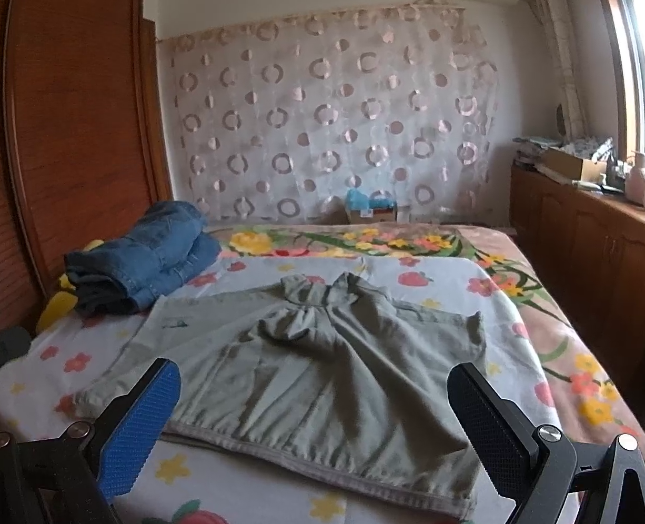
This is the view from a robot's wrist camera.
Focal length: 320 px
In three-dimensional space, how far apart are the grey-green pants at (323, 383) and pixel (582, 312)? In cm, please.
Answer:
152.3 centimeters
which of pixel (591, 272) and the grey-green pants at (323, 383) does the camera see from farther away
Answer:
Pixel (591, 272)
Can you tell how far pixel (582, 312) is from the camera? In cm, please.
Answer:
115.9 centimeters
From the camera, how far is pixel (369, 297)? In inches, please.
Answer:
15.7 inches
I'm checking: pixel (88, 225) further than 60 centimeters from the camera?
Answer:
Yep
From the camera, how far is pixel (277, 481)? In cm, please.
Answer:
19.2 centimeters
